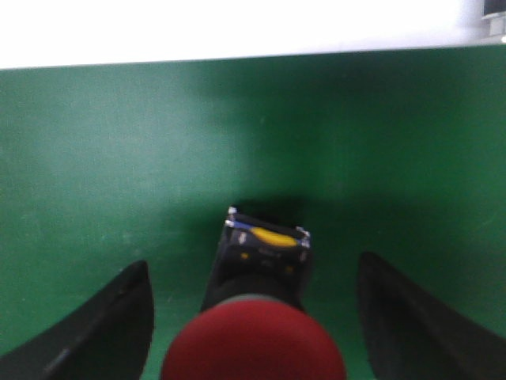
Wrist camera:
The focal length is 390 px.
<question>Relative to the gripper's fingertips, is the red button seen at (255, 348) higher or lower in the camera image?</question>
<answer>lower</answer>
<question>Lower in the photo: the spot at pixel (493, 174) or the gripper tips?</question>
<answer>the gripper tips</answer>
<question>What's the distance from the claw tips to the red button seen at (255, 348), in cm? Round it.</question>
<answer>4 cm</answer>
